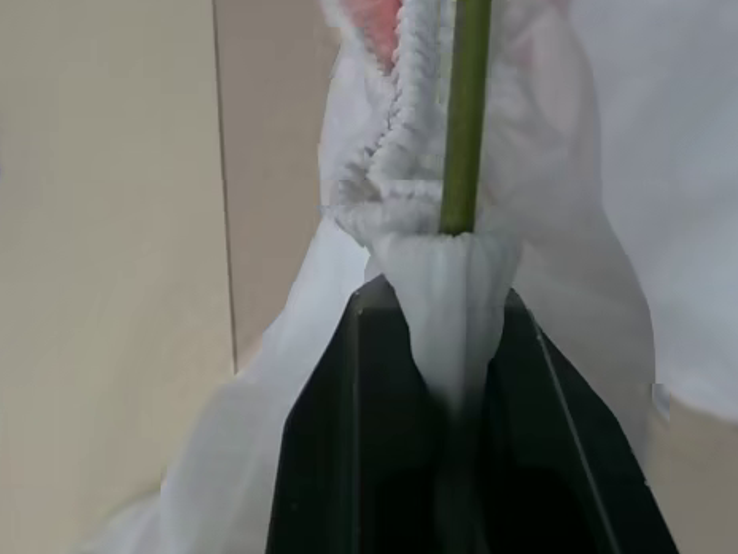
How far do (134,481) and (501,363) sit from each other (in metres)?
0.285

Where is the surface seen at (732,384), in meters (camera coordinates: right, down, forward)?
(0.113, 0.033, 0.195)

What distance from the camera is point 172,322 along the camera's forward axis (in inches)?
12.11

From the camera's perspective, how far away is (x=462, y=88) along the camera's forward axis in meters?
0.066

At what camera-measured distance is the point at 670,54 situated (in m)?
0.214

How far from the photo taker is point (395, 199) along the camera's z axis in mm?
72

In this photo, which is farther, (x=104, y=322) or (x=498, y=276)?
(x=104, y=322)

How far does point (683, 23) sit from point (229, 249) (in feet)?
0.687

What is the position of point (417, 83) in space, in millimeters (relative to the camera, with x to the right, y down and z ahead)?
(6, -24, 79)

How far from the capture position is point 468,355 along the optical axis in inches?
2.59

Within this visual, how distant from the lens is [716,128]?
20.4 cm

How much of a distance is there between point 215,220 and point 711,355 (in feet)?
0.715

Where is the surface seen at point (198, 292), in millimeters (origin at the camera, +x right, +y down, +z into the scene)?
(-83, 7, 303)

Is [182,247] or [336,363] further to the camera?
[182,247]

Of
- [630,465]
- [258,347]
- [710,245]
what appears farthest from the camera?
[258,347]

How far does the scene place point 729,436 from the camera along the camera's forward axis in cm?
19.5

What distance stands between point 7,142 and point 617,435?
429 mm

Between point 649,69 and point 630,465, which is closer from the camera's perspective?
point 630,465

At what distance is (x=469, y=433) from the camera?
6.7 centimetres

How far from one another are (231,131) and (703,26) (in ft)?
0.682

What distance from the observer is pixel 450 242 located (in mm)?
65

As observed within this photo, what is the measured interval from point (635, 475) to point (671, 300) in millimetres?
158

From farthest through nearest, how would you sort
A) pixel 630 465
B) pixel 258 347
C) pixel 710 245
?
pixel 258 347 > pixel 710 245 > pixel 630 465
